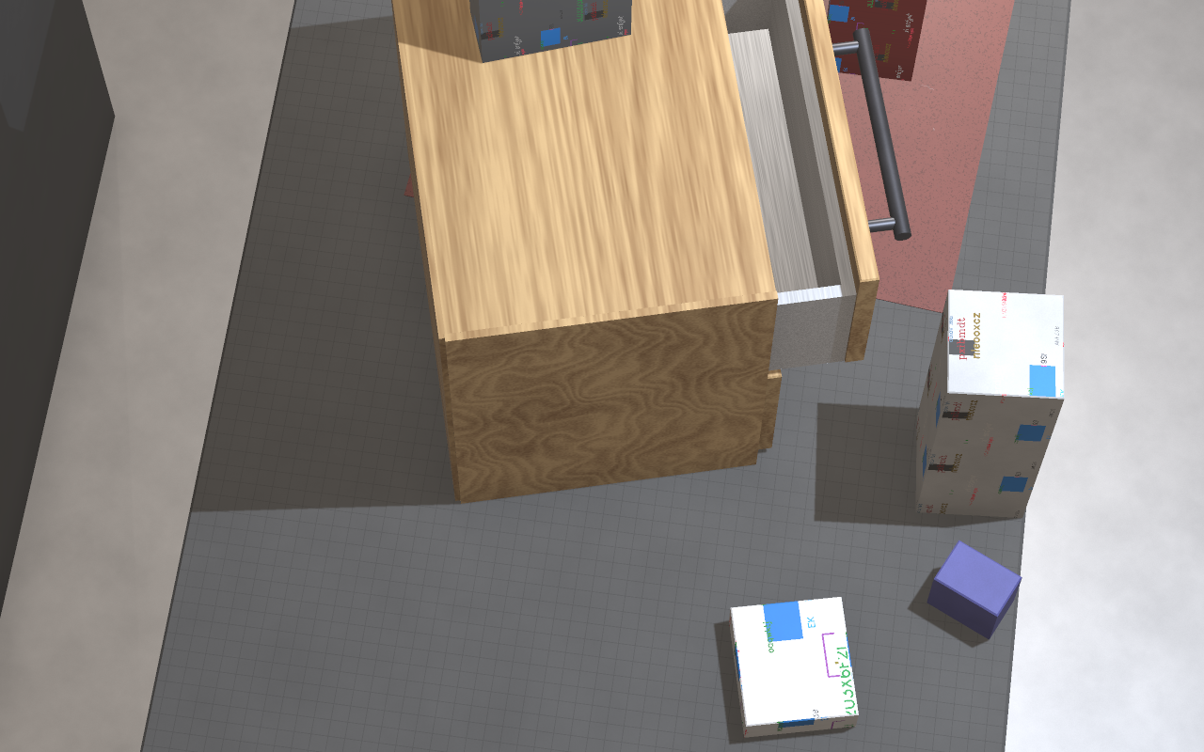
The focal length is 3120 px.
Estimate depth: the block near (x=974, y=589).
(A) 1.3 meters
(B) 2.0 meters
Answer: (B) 2.0 meters
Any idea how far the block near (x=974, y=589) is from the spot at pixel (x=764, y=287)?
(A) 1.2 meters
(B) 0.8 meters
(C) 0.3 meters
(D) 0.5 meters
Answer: (C) 0.3 meters
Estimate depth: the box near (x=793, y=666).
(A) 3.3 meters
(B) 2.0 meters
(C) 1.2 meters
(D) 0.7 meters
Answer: (B) 2.0 meters
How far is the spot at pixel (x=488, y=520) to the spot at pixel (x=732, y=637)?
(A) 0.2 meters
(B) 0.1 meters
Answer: (A) 0.2 meters
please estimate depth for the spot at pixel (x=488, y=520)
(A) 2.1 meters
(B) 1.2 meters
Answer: (A) 2.1 meters
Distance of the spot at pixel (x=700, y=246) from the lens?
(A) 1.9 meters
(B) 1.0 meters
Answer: (A) 1.9 meters
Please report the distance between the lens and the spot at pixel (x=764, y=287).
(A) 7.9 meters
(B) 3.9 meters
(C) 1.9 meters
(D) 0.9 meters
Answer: (C) 1.9 meters
